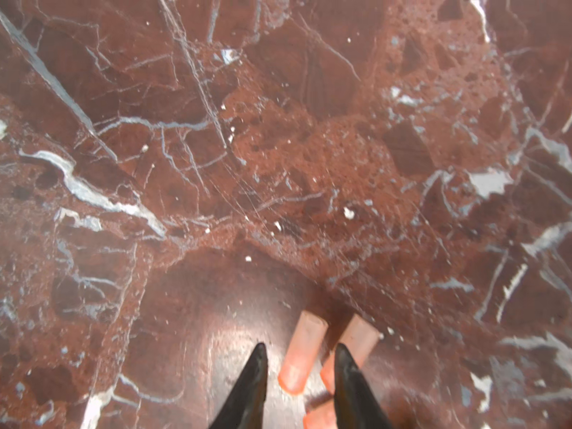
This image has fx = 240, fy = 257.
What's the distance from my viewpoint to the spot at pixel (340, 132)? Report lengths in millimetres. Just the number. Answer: 145
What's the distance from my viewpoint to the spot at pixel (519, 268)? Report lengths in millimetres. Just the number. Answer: 122
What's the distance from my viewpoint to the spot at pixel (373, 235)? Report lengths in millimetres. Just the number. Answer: 136
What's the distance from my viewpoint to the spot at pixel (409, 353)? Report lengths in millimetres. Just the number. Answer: 128
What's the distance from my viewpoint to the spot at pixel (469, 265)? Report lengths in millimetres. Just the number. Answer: 127
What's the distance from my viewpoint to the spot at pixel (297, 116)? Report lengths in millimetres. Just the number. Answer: 150
